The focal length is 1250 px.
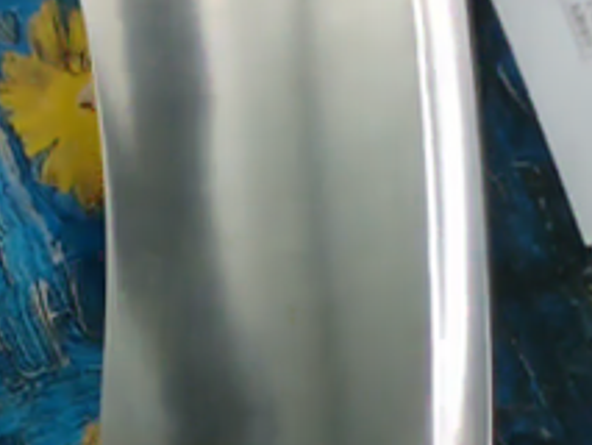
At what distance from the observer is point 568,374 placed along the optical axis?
11.82 inches

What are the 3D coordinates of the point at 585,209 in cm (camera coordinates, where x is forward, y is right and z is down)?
(30.2, 6.7, -0.3)

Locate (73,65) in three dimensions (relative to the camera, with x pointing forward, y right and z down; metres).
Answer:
(0.288, -0.051, -0.036)

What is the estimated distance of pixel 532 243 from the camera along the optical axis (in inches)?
11.81

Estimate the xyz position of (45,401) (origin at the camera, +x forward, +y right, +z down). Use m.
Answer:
(0.284, -0.058, 0.041)

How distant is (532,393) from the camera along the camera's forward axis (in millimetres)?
299

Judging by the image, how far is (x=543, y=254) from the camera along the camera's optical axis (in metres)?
0.300

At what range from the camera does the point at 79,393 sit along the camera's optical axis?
11.24 inches

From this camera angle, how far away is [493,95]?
0.300 metres

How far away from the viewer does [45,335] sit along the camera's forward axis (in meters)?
0.284

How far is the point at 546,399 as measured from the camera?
29.9 cm

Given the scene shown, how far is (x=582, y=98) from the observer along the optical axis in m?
0.302
